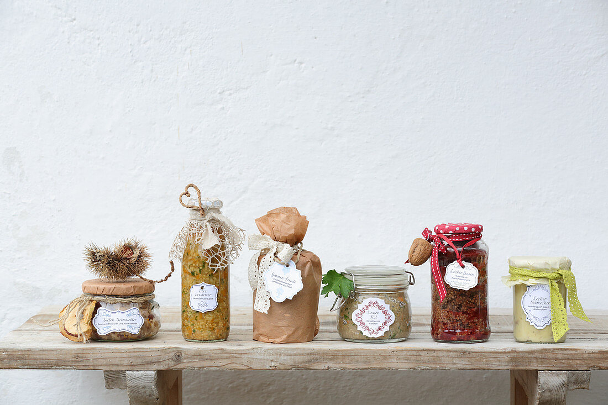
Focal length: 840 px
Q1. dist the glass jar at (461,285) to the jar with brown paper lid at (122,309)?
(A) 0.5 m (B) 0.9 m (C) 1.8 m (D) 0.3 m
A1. A

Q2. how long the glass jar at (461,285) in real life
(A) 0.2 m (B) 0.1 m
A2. A

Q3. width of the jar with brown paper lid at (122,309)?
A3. 0.1 m

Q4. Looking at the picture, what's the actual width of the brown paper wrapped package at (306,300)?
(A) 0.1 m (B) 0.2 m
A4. A

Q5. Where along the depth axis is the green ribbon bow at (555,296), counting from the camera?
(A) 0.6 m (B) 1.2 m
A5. B

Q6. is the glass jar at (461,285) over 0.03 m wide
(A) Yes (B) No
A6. A

